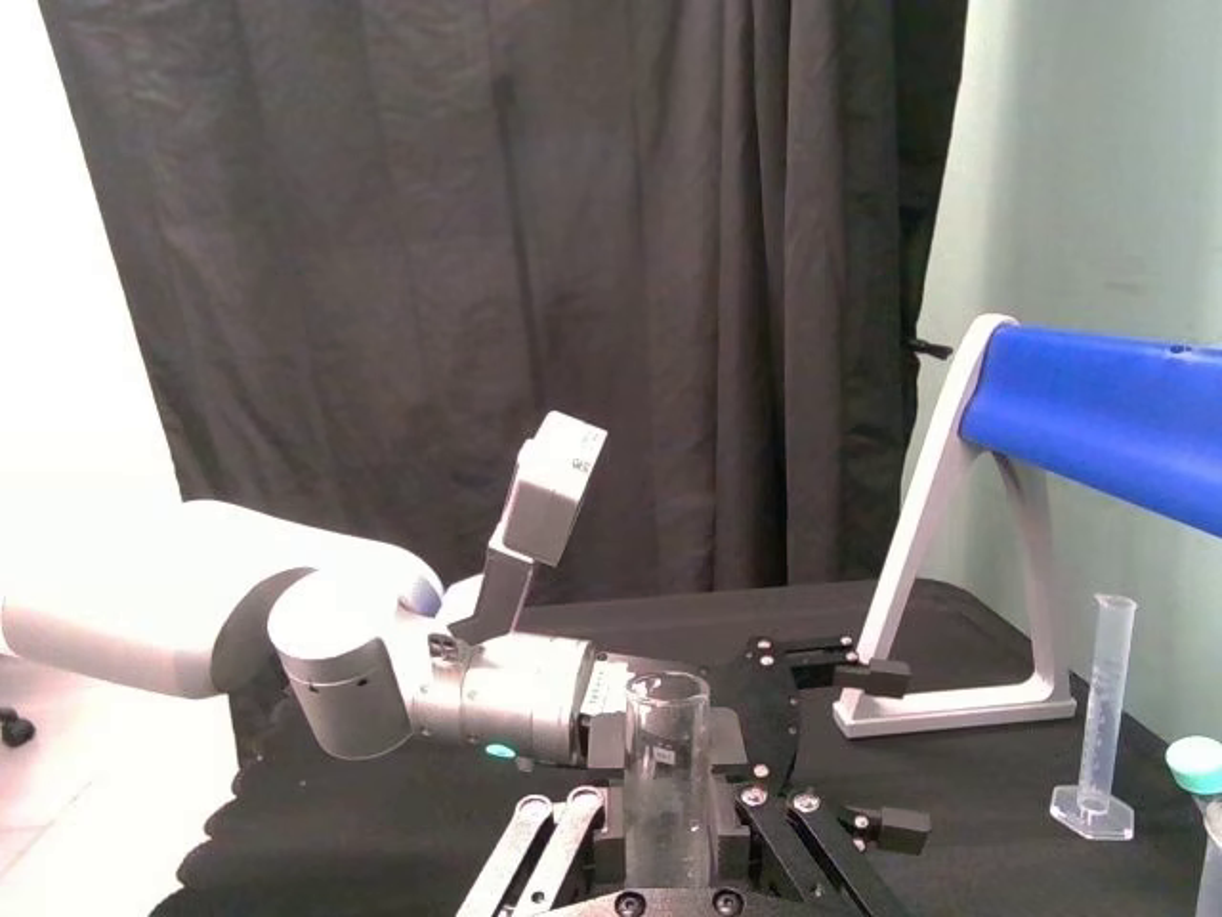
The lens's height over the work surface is 12.5 in.
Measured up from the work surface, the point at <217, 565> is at 7.0 in.
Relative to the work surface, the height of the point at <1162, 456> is 8.9 in.
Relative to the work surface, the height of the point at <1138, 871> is 0.0 in.
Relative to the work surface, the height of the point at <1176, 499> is 8.4 in.
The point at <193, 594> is 6.7 in above the work surface.
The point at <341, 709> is 4.9 in above the work surface.
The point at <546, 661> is 5.6 in above the work surface.
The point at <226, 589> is 6.7 in above the work surface.
